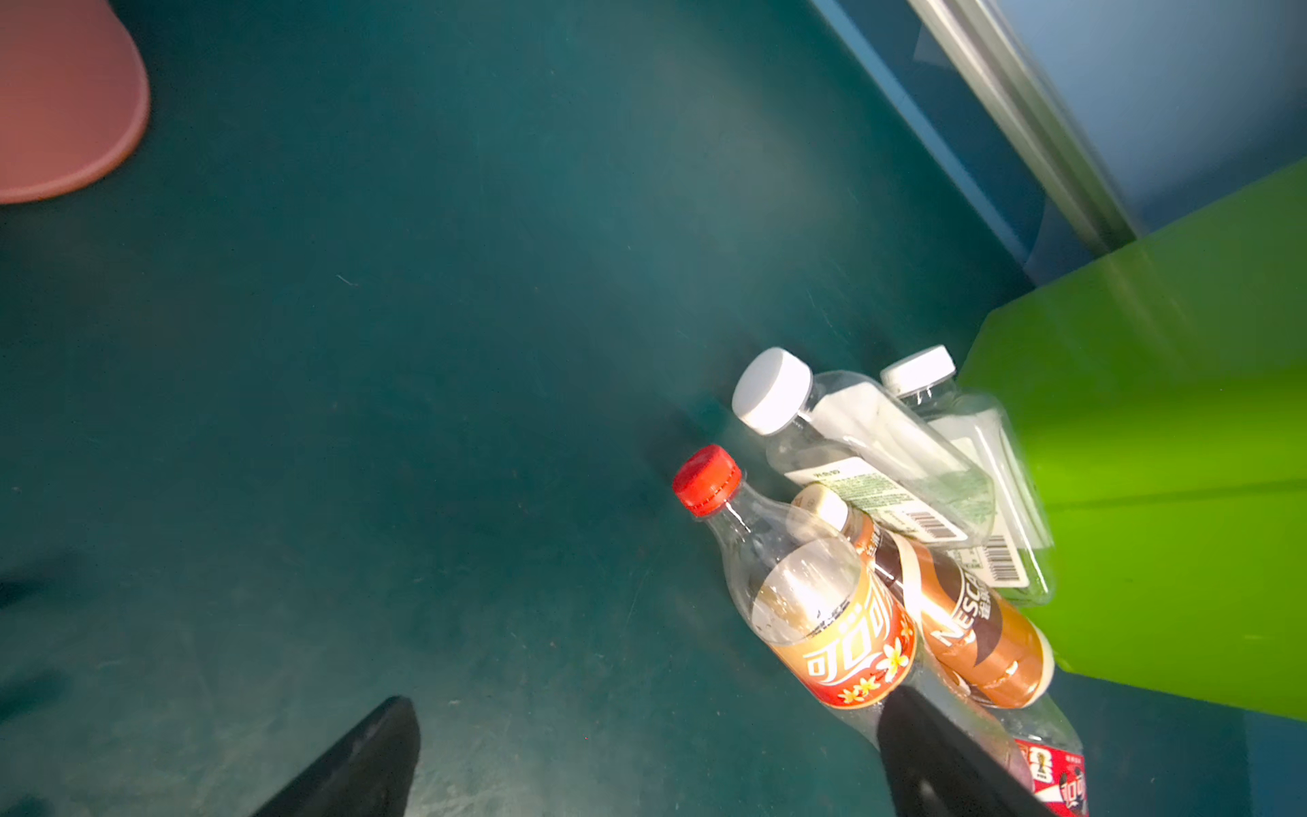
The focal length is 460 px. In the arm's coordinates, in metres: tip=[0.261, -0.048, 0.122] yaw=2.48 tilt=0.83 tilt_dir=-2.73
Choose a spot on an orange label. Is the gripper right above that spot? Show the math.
Orange label: at (851, 662)
Where the gripper would land: (516, 635)
Gap right in the image ≈ 0.129 m
Gap up in the image ≈ -0.012 m
Image right, in the arm's axes = (cos(yaw), sin(yaw)) = (cos(2.48), sin(2.48)) = (-0.789, 0.614)
Image up, in the arm's axes = (-sin(yaw), cos(yaw)) = (-0.614, -0.789)
Move = gap right × image right + gap up × image up = 0.129 × (-0.789, 0.614) + (-0.012) × (-0.614, -0.789) = (-0.094, 0.089) m
Target = tip + move = (0.261, -0.048) + (-0.094, 0.089) = (0.167, 0.041) m
Distance to move = √((-0.094)² + 0.089²) = 0.129 m
Lined up (within 0.02 m)? 0.129 ≥ 0.02, so no
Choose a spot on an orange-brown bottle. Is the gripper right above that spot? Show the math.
Orange-brown bottle: at (977, 634)
Where the gripper would land: (516, 635)
Gap right in the image ≈ 0.223 m
Gap up in the image ≈ -0.009 m
Image right, in the arm's axes = (cos(yaw), sin(yaw)) = (cos(2.48), sin(2.48)) = (-0.789, 0.614)
Image up, in the arm's axes = (-sin(yaw), cos(yaw)) = (-0.614, -0.789)
Move = gap right × image right + gap up × image up = 0.223 × (-0.789, 0.614) + (-0.009) × (-0.614, -0.789) = (-0.170, 0.144) m
Target = tip + move = (0.261, -0.048) + (-0.170, 0.144) = (0.091, 0.096) m
Distance to move = √((-0.170)² + 0.144²) = 0.223 m
Lined up (within 0.02 m)? 0.223 ≥ 0.02, so no
